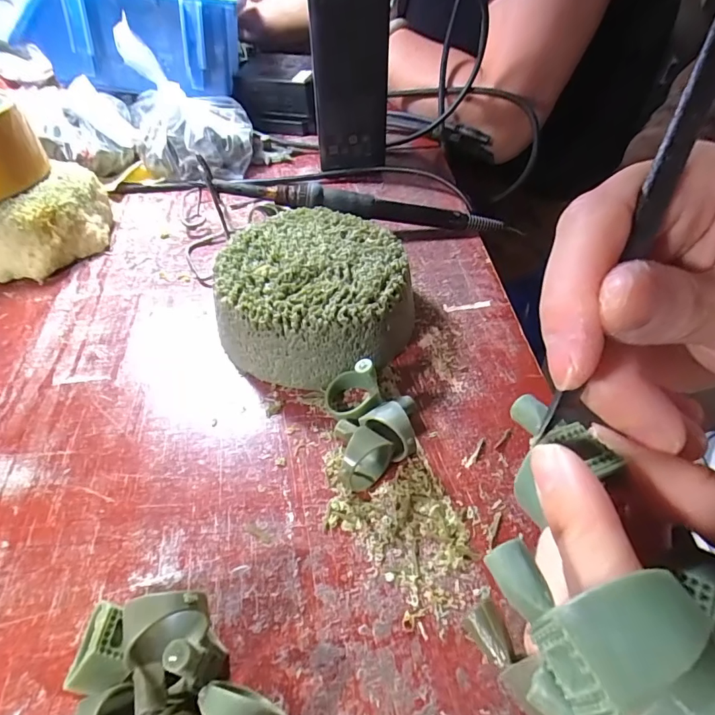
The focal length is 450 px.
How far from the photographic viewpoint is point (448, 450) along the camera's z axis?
0.677 ft

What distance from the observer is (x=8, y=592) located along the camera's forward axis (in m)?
0.17

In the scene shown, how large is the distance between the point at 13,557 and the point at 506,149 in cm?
47.3

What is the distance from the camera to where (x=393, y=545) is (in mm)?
178

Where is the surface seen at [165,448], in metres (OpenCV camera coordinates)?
(-0.090, 0.042, 0.209)

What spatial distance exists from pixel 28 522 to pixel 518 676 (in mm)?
198

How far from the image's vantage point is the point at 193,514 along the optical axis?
0.19m

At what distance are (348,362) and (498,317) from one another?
3.94 inches

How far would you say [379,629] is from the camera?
0.16 metres

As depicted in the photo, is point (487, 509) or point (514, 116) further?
point (514, 116)

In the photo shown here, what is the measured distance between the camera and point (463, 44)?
0.40 m

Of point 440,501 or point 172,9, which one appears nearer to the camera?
point 440,501

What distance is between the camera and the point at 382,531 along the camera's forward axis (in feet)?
0.60

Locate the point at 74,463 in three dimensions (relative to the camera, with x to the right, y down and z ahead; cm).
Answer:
(-13.0, 4.8, 20.4)

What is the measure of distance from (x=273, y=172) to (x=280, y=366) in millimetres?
231

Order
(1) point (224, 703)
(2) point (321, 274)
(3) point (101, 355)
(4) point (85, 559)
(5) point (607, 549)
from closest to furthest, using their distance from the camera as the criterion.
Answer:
(5) point (607, 549)
(1) point (224, 703)
(4) point (85, 559)
(2) point (321, 274)
(3) point (101, 355)

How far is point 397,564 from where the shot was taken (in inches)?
6.85

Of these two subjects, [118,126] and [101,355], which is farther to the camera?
[118,126]

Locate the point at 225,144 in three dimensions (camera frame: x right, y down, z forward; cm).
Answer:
(-10.7, -17.2, 35.5)

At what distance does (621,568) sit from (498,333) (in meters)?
0.18

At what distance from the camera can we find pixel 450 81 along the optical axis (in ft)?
1.31

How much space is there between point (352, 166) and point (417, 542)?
297 millimetres

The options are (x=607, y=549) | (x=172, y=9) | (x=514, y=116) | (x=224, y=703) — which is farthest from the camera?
(x=514, y=116)
